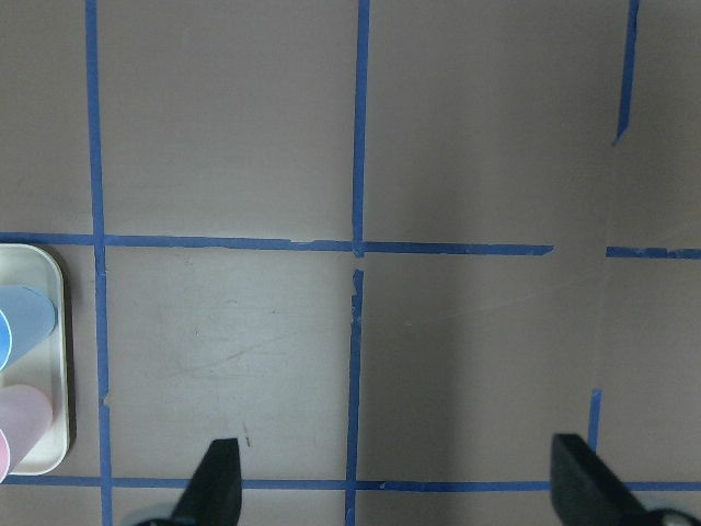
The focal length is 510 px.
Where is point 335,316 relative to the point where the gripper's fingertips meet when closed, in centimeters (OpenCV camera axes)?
(-3.0, -0.8, 32.8)

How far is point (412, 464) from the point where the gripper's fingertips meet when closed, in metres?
0.38

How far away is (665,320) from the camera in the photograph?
498mm

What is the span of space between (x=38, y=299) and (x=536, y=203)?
1.524 ft

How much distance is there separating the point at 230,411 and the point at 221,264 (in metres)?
0.14

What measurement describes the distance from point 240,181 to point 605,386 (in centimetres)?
40.8

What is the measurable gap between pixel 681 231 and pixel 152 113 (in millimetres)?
509

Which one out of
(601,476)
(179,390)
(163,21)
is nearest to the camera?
(601,476)

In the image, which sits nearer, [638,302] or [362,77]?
[362,77]

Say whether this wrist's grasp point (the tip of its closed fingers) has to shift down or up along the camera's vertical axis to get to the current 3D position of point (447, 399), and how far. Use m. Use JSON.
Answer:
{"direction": "down", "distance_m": 0.075}

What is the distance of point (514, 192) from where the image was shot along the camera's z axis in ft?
1.57

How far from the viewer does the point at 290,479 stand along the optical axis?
0.51m

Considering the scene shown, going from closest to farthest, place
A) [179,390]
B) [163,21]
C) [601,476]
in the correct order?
[601,476]
[163,21]
[179,390]

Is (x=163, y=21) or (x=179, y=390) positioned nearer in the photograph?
(x=163, y=21)

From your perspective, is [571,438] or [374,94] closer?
[571,438]

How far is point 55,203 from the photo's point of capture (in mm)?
467

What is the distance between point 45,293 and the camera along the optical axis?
473 mm

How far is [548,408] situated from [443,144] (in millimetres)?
280

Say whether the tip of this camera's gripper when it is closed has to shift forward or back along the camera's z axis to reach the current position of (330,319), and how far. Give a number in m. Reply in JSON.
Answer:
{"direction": "forward", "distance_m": 0.328}

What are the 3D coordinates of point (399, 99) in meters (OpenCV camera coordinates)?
(0.042, -0.152, 0.464)

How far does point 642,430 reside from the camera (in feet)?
1.68

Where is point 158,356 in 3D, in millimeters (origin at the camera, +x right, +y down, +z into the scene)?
(-188, 88, 488)

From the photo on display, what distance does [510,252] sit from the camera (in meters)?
0.48

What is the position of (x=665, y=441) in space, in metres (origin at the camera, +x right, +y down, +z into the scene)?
(0.317, 0.179, 0.514)

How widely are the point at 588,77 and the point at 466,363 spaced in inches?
11.45

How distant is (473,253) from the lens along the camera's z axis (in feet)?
1.59

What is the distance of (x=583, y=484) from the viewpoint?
12.4 cm
